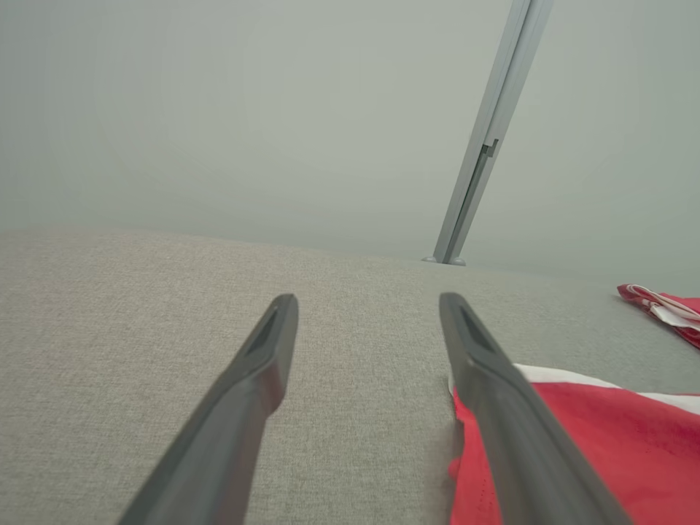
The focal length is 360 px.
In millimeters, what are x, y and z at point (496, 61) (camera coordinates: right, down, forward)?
(249, -343, 601)

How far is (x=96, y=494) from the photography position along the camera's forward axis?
0.17 metres

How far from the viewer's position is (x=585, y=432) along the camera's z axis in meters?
0.21

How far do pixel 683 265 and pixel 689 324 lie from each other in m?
0.66

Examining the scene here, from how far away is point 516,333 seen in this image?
0.33 m

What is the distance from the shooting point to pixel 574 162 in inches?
27.46

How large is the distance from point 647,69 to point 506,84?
10.66 inches

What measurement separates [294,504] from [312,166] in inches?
22.53

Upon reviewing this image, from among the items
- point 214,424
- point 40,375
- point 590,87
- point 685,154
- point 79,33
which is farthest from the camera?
point 685,154

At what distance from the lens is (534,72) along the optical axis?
0.62 m

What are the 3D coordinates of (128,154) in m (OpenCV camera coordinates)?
(-0.373, -0.182, 0.632)

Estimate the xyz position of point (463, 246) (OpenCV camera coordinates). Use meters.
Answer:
(0.252, -0.035, 0.783)

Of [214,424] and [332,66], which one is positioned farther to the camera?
[332,66]

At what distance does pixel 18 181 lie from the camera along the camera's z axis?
0.64m

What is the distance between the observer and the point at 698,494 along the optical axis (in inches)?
6.95

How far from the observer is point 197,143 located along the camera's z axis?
0.63 metres

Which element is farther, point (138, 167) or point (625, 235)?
point (625, 235)

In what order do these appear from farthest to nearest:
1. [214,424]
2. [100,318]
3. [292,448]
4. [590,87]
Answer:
[590,87]
[100,318]
[292,448]
[214,424]

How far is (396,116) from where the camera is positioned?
63.2 centimetres

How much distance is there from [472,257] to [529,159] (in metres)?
0.23

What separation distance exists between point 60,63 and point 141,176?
0.19 metres

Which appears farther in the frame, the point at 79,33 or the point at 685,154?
the point at 685,154

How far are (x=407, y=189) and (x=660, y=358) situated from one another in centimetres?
48.4
